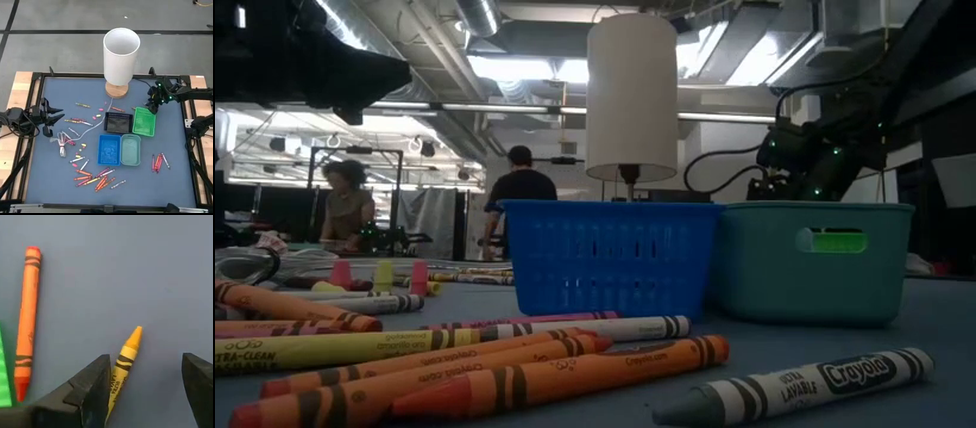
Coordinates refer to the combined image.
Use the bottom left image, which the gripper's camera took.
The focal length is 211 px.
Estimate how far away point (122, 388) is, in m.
0.115
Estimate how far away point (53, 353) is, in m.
0.124
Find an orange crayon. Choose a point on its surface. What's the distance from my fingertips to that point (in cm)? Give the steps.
Where the fingertips would meet: pixel (145, 366), depth: about 10.9 cm
Orange crayon: pixel (26, 318), depth: about 12.4 cm
Ahead = object depth - fingertip depth = 12.4 - 10.9 = 1.5 cm
Right of the fingertips: about -7.0 cm
Down from the fingertips: about -2.6 cm
Straight-line distance = sqrt(ahead^2 + right^2 + down^2) = sqrt(1.5^2 + (-7.0)^2 + (-2.6)^2) = 7.6 cm
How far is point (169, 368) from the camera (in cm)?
11.5
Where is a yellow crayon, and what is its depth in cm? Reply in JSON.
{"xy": [126, 360], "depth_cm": 11.5}
